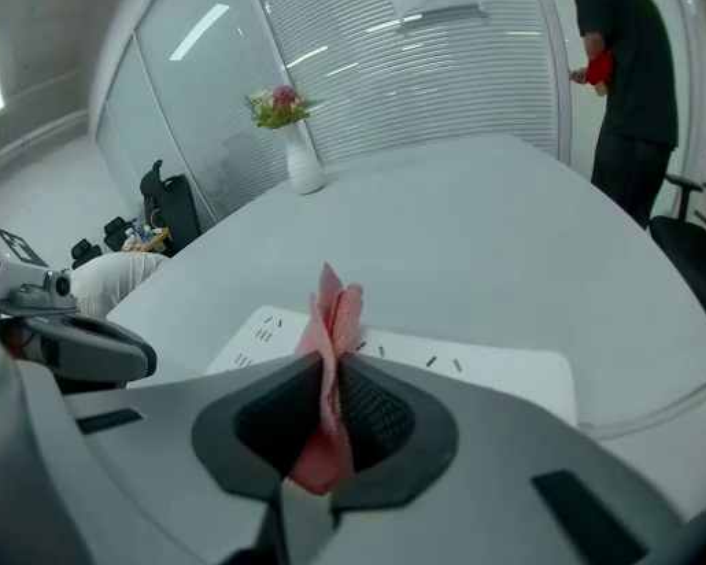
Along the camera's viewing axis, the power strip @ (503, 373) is 3.7 inches out.
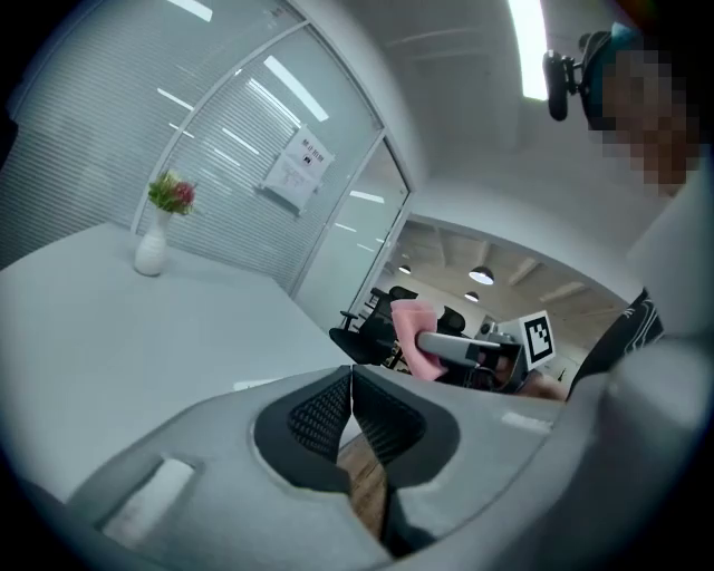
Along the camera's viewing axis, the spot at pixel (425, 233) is 183.1 inches out.
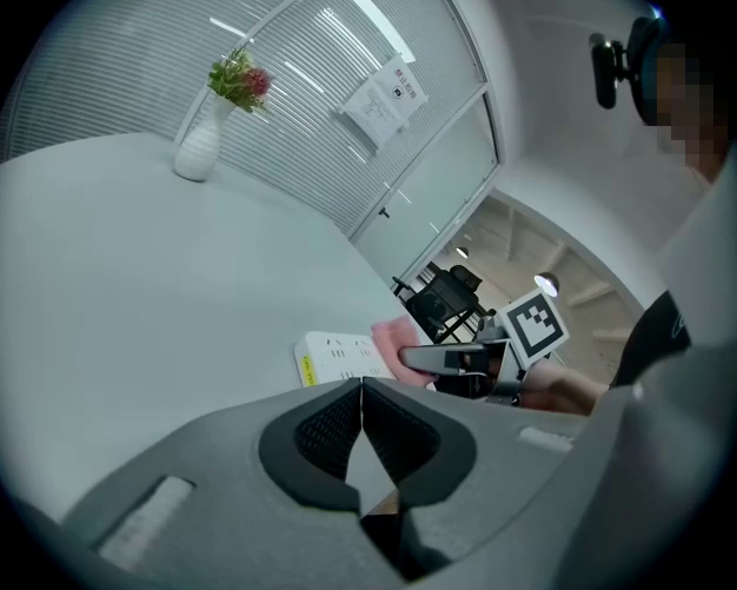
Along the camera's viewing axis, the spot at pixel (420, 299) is 70.1 inches out.
